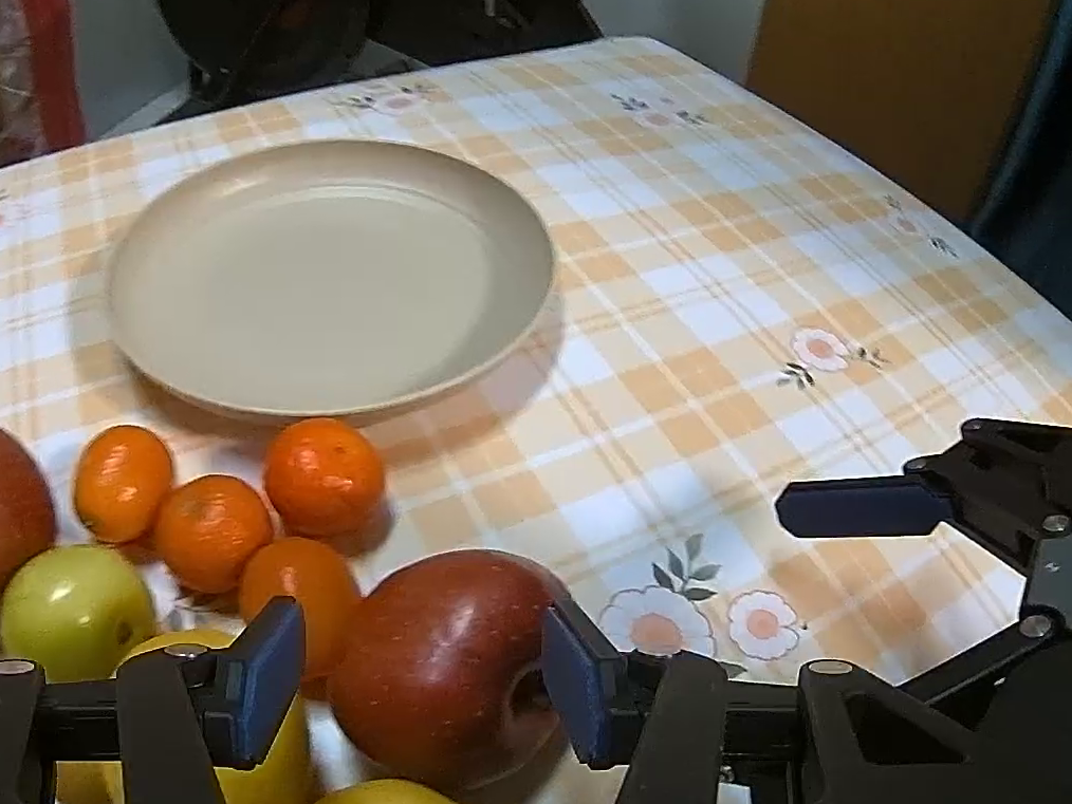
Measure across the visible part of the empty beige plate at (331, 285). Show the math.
True span ~ 19.3 cm
Edges: (107, 292), (556, 269)
Apparent span = sqrt((556 - 107)**2 + (292 - 269)**2) = 450 px
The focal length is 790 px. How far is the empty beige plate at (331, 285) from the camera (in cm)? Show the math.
Depth = focal length * true span / apparent span = 790 * 19.3 / 450 = 33.9 cm
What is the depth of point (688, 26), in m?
1.266
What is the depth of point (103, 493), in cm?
24.2
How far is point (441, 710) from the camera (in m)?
0.165
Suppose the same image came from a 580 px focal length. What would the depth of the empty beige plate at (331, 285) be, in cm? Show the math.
Depth = focal length * true span / apparent span = 580 * 19.3 / 450 = 24.9 cm
